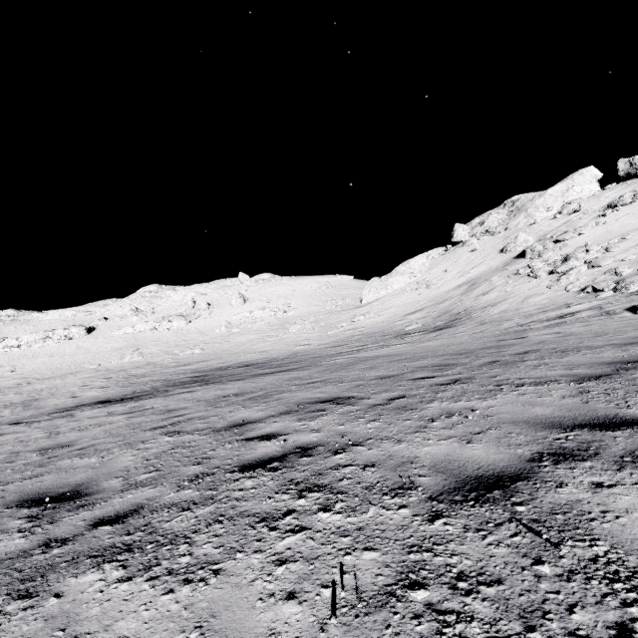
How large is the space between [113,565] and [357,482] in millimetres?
1792

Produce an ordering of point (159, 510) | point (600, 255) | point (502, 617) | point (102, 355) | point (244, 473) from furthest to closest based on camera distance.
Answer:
point (102, 355), point (600, 255), point (244, 473), point (159, 510), point (502, 617)

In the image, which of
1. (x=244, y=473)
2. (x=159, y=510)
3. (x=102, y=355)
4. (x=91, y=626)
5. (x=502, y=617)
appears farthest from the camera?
(x=102, y=355)

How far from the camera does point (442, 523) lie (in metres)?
2.00

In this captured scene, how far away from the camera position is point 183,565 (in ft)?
6.49

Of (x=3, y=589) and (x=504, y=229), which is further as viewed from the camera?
(x=504, y=229)

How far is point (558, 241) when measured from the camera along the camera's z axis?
29.8 metres

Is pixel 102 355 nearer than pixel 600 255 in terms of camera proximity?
No

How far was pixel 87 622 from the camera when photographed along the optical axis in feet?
5.43

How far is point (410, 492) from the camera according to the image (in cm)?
241

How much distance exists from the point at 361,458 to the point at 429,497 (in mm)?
954

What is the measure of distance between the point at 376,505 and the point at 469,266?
41.7 meters

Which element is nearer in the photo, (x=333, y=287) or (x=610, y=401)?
(x=610, y=401)

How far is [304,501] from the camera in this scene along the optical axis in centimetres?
251

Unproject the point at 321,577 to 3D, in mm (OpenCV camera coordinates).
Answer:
(13, 1390, 1714)

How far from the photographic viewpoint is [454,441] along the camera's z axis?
325 cm

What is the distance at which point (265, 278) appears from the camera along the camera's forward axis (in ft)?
228

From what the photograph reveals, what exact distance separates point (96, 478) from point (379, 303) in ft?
137

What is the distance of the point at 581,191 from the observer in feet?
123

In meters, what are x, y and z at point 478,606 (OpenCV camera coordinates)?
(0.71, 1.27, 1.41)

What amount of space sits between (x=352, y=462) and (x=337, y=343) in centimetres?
2535

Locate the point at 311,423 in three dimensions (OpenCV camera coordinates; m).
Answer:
(-0.11, 1.57, 4.82)

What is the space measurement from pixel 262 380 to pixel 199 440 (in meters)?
7.44
